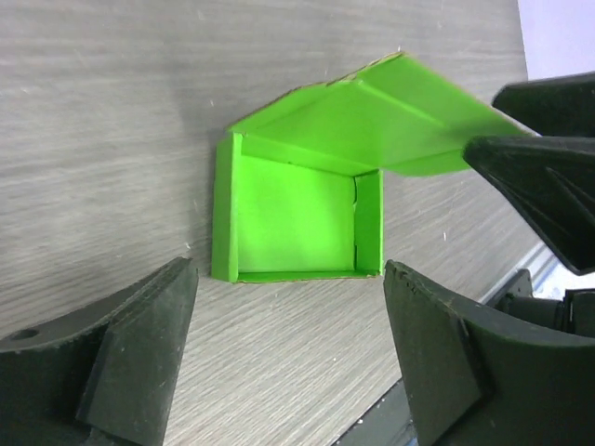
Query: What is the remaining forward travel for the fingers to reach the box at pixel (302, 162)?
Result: Around 107 millimeters forward.
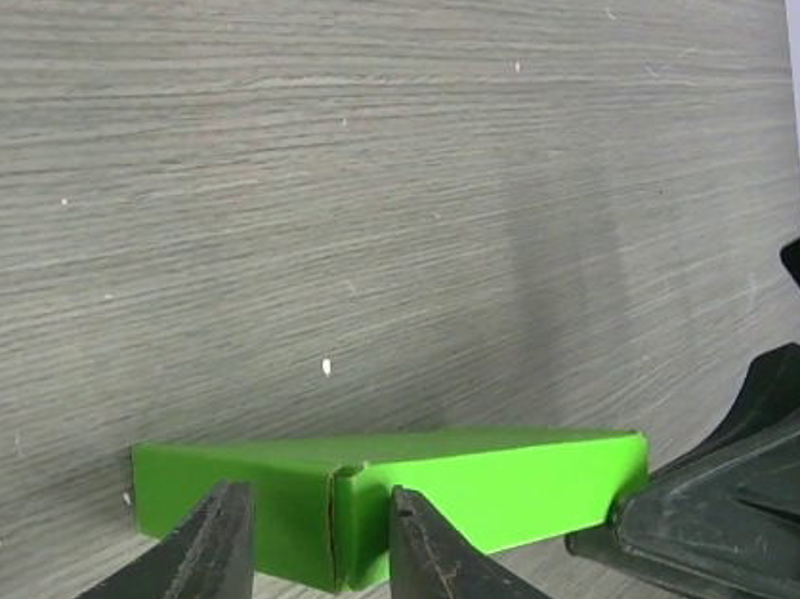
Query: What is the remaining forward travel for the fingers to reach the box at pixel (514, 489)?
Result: Around 22 millimeters forward.
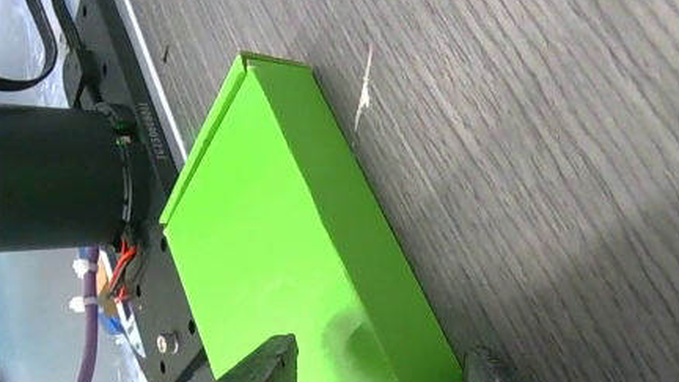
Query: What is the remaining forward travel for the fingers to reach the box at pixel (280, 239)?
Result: Around 36 millimeters forward.
